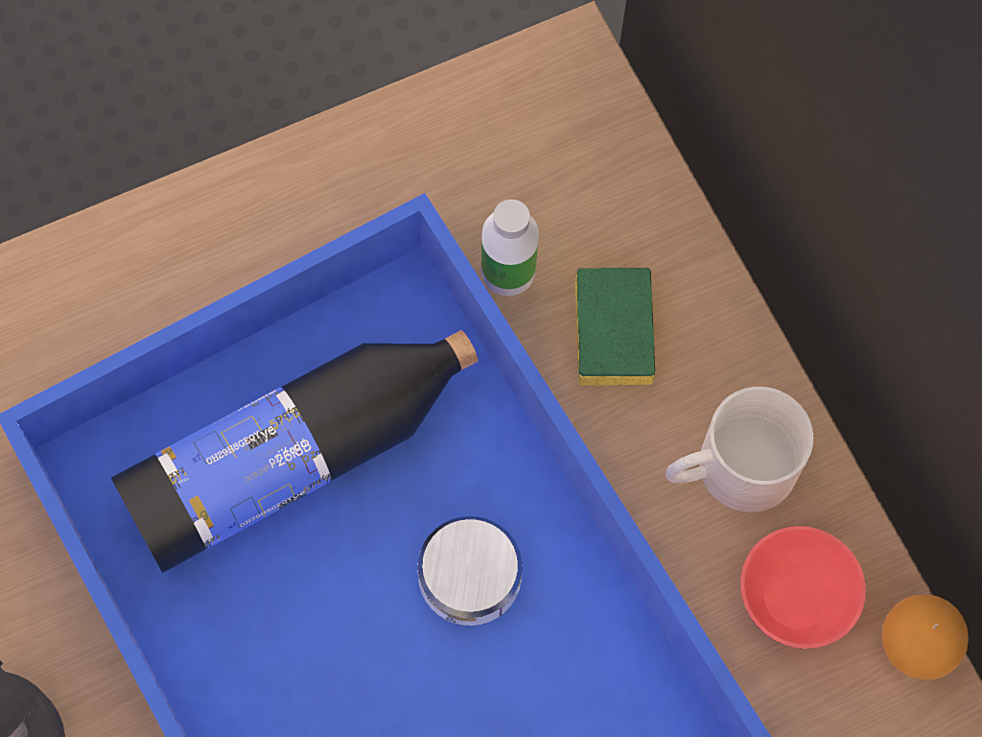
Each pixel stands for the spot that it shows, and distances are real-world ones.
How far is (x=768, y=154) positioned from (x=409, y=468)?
1.344ft

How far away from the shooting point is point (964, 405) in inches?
59.08

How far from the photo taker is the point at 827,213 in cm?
160.4

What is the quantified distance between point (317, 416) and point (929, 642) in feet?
1.696

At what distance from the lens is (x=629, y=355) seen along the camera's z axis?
1654 mm

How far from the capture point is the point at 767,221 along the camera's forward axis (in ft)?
5.730

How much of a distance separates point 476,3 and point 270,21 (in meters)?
0.277

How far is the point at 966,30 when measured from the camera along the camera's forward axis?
4.092 ft

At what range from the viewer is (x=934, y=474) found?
1619mm

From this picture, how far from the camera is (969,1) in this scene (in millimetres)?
1228

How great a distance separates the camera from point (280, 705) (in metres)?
1.568

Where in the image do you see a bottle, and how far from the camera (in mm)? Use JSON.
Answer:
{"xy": [509, 249], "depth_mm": 1623}

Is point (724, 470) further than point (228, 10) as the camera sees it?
No

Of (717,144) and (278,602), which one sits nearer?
(278,602)

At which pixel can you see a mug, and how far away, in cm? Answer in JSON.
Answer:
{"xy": [751, 450], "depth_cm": 165.1}

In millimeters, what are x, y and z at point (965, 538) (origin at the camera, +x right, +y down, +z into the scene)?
(393, 141, 1614)

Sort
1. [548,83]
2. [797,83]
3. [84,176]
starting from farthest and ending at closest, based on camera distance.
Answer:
[84,176] → [548,83] → [797,83]

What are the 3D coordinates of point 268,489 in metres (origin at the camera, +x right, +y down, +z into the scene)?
(-0.178, 0.097, 1.560)

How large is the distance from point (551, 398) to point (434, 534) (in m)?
0.146
